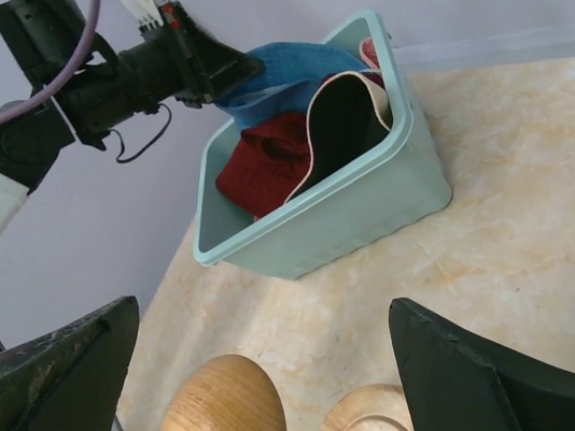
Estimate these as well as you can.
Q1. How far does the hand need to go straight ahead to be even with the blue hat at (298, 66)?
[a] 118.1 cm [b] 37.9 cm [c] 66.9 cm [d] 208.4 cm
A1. b

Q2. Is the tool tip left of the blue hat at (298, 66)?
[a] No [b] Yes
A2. b

